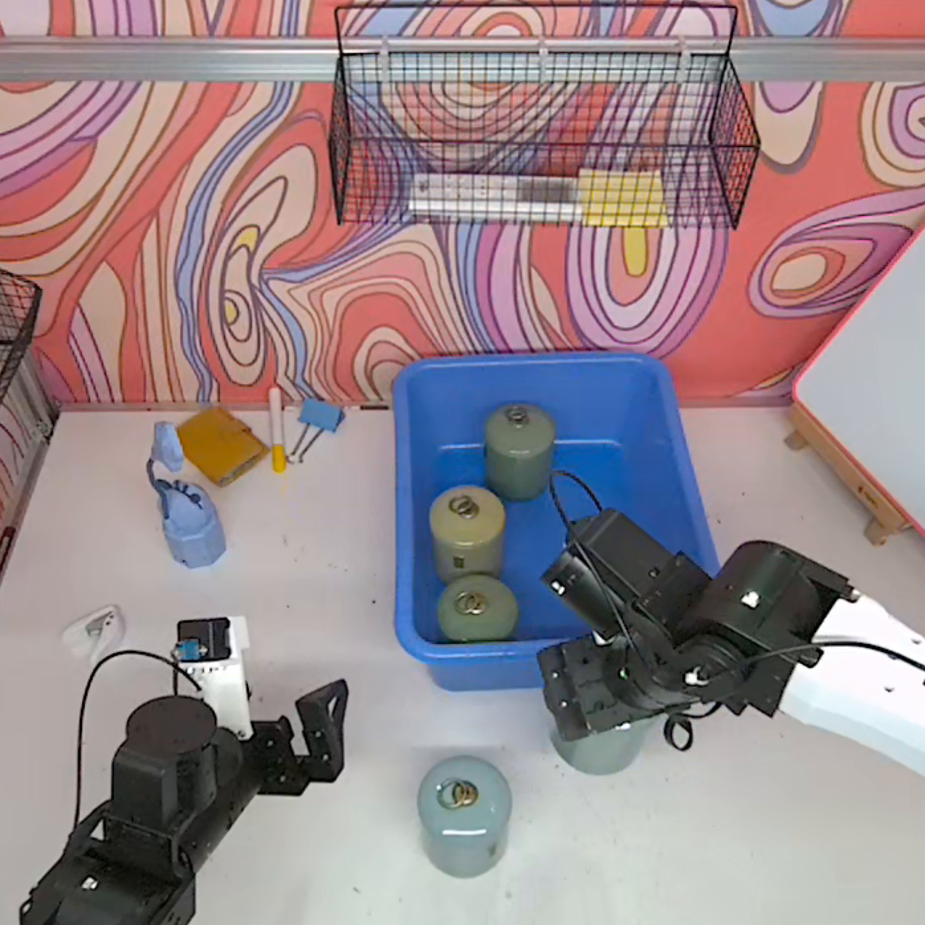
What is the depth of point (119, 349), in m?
1.201
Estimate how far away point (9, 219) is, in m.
1.056
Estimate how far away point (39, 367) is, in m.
1.213
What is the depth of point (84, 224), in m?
1.066
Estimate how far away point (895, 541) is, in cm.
108.2
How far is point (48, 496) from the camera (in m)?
1.185
